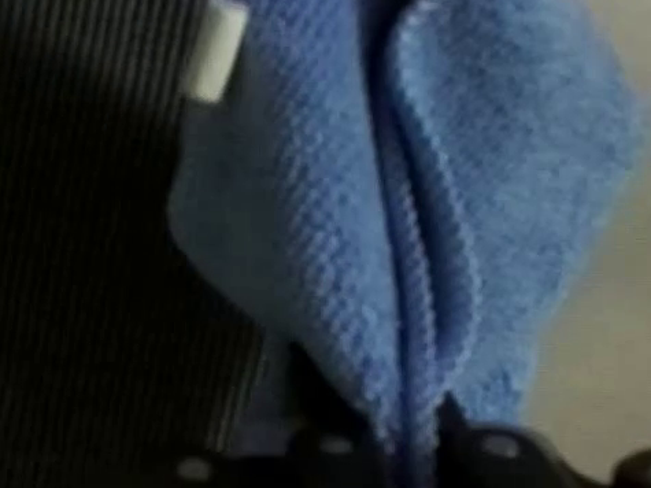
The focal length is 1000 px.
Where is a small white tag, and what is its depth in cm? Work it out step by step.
Position in the image: (225, 15)
Opposite edges: (199, 102), (232, 0)
Size in pixels = √((232 − 199)² + (102 − 0)²) = 107 px
Real size ≈ 1.5 cm
Distance = focal length × real size / size in pixels = 1000 × 1.5 / 107 = 14.0 cm
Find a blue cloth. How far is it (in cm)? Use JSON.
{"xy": [409, 155], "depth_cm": 14.4}
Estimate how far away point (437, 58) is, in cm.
14.5
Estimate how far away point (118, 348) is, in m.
0.239
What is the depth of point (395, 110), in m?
0.144
